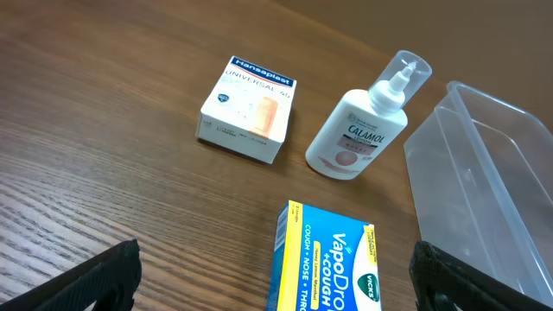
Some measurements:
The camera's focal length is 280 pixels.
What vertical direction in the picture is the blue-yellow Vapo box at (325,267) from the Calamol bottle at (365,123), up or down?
down
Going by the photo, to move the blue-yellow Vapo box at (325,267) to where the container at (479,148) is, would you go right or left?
right
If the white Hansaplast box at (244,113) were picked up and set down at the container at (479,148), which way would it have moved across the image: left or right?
right
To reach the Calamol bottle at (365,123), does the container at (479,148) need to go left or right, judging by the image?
left
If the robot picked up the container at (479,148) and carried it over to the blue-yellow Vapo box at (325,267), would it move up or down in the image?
down
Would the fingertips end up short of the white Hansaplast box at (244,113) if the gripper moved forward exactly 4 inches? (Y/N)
Y
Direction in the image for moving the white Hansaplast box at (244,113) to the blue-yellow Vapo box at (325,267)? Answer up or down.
down
